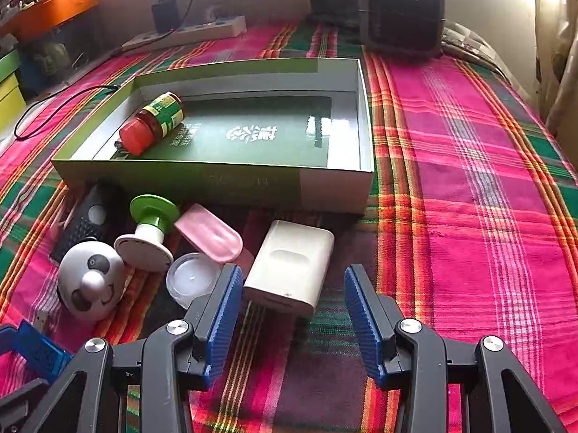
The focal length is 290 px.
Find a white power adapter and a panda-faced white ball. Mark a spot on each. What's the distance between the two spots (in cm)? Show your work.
White power adapter: at (293, 256), depth ≈ 12.8 cm
Panda-faced white ball: at (90, 281), depth ≈ 11.7 cm
Difference in the image plane ≈ 10.5 cm
Depth difference = 12.8 − 11.7 = 1.1 cm
Straight-line distance = √(difference in the image plane² + depth difference²) = √(10.5² + 1.1²) = 10.6 cm
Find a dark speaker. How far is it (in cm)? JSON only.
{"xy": [404, 11], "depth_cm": 28.9}
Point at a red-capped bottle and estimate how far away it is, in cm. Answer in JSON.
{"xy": [153, 123], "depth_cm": 20.6}
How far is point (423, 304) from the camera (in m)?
0.12
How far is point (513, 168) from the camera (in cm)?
18.4
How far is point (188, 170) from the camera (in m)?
0.15
